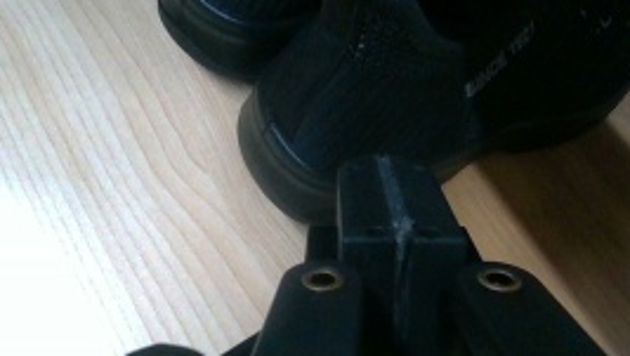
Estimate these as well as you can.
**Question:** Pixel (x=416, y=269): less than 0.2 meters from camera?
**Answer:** Yes.

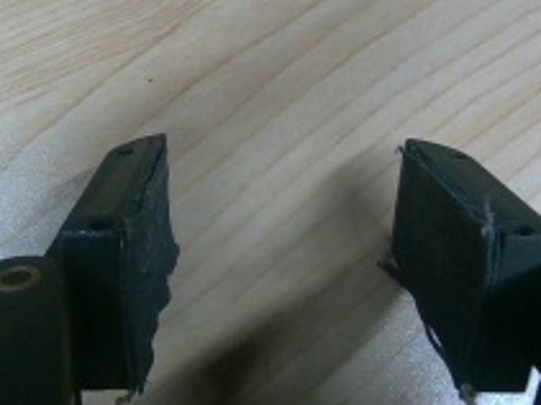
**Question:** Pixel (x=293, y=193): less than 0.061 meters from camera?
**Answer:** No.

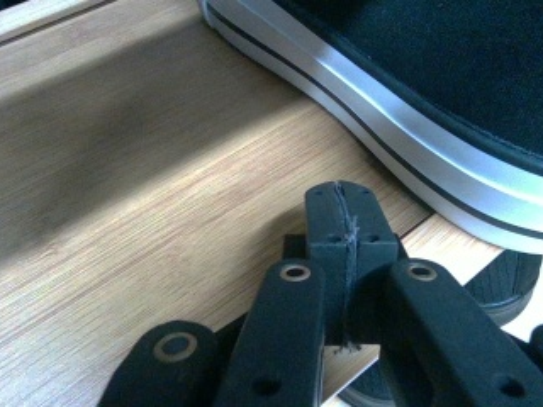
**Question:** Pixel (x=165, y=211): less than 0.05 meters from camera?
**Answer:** No.

